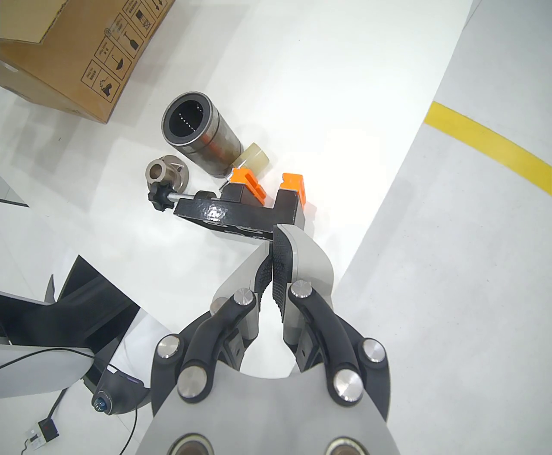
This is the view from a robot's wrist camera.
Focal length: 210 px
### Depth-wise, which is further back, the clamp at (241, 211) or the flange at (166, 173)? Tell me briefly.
That would be the flange.

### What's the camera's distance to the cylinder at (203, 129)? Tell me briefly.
The cylinder at (203, 129) sits about 17 centimetres away.

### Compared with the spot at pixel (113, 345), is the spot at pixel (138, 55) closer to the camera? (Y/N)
Y

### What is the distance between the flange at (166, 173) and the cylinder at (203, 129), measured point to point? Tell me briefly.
Around 9 centimetres.

